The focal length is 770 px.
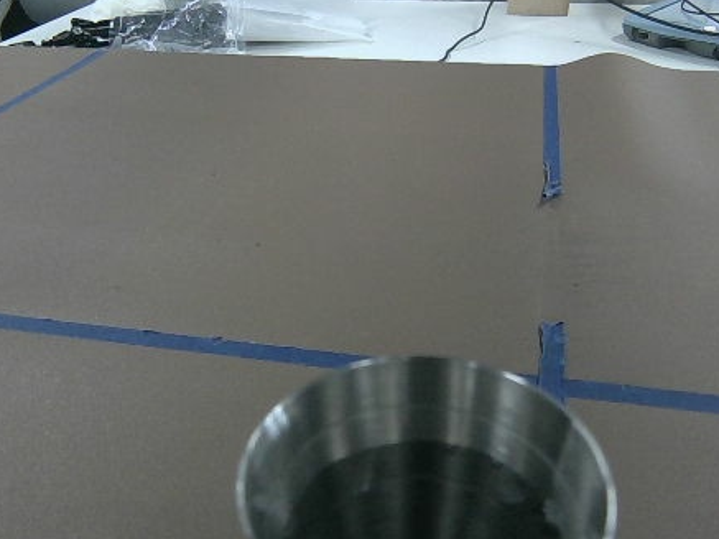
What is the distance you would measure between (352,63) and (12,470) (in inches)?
18.44

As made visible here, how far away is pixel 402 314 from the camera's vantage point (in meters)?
0.330

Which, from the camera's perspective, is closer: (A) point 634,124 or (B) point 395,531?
(B) point 395,531

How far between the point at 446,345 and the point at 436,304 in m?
0.029

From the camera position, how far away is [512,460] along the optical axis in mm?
116

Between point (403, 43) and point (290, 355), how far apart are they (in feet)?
2.751

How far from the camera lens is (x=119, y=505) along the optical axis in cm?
24.7

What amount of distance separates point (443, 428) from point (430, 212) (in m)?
0.294

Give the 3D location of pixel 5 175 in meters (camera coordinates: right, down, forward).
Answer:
(-0.217, -0.058, 0.466)

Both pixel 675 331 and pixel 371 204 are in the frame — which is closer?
pixel 675 331

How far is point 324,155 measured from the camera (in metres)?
0.478

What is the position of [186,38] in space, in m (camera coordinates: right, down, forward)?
(-0.213, -0.285, 0.930)

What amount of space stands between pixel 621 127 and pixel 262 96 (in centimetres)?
26.0

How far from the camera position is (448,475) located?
0.397 feet

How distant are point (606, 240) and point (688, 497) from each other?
0.526 feet

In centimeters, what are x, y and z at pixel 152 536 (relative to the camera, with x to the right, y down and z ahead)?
(-6.3, 8.1, 23.6)

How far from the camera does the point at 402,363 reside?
0.386ft

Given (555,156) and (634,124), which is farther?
(634,124)

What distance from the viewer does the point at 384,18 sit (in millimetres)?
1184

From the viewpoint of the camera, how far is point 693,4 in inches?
42.57

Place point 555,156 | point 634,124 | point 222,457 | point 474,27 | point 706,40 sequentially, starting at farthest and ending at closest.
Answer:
point 474,27
point 706,40
point 634,124
point 555,156
point 222,457

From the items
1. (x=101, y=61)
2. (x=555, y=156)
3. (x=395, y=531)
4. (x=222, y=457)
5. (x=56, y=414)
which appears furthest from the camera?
(x=101, y=61)

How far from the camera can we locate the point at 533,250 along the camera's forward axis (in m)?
0.372
